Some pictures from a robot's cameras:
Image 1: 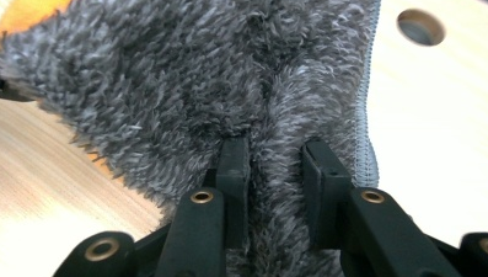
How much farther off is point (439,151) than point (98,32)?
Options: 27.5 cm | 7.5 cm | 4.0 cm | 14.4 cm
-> 14.4 cm
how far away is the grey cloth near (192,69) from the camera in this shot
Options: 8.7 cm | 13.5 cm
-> 8.7 cm
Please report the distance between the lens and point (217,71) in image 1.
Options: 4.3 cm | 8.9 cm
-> 8.9 cm
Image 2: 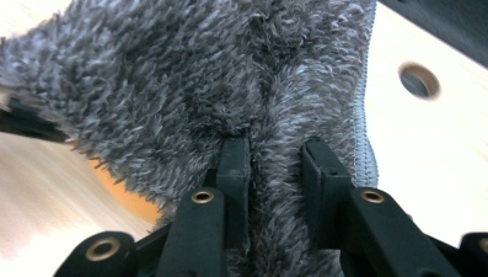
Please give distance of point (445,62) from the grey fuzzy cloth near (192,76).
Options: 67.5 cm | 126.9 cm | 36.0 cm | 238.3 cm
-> 36.0 cm
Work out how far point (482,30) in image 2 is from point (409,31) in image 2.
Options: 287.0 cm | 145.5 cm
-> 145.5 cm
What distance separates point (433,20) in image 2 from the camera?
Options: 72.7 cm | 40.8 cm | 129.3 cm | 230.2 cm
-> 129.3 cm
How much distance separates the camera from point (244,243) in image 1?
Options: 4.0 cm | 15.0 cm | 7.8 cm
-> 7.8 cm
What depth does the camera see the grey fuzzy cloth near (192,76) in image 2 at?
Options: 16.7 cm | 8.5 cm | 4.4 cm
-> 8.5 cm
